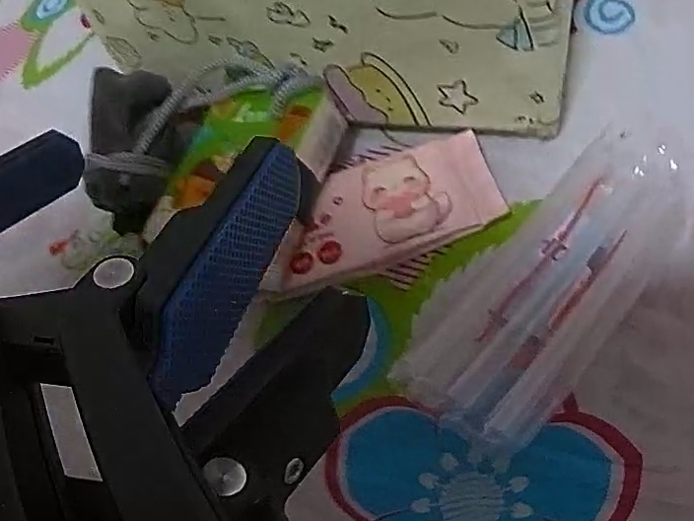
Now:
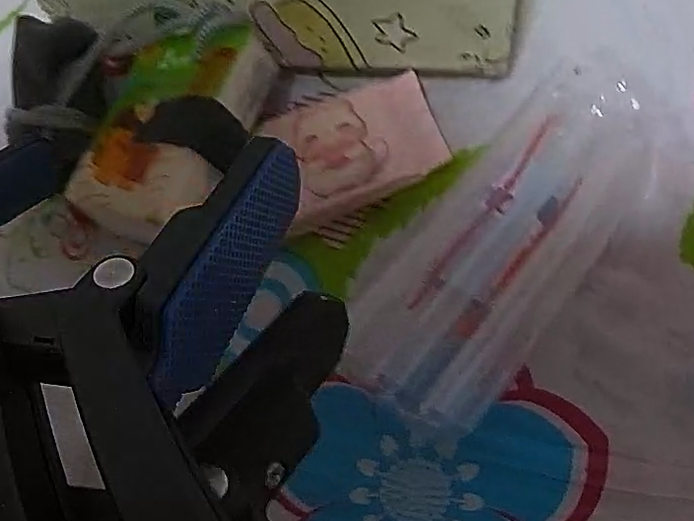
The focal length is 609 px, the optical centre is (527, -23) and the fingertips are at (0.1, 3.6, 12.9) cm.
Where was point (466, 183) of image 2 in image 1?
[524, 234]
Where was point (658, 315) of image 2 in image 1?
[688, 350]
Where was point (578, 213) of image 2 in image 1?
[621, 261]
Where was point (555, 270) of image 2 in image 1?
[600, 310]
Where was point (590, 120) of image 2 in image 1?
[634, 180]
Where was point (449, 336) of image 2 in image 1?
[509, 367]
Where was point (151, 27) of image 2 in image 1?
[224, 82]
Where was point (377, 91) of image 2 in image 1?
[437, 147]
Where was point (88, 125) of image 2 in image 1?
[164, 171]
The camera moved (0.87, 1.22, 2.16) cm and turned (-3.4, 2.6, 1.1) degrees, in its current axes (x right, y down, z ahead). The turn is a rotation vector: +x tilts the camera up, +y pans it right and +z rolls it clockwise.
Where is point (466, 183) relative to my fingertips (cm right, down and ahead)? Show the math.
In image 1: (524, 234)
Lens distortion: too large to triangulate
Estimated depth ≈ 14.6 cm
Right of the camera ≈ -1.5 cm
Down from the camera ≈ 5.2 cm
Offset = (right, down, depth) - fingertips = (-1.5, 5.2, 14.6) - (0.1, 3.6, 12.9) = (-1.6, 1.6, 1.7) cm
Between the fingers? no
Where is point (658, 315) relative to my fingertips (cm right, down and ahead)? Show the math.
In image 1: (688, 350)
Lens distortion: too large to triangulate
Estimated depth ≈ 13.8 cm
Right of the camera ≈ 3.4 cm
Down from the camera ≈ 8.8 cm
Offset = (right, down, depth) - fingertips = (3.4, 8.8, 13.8) - (0.1, 3.6, 12.9) = (3.3, 5.2, 0.9) cm
Between the fingers? no
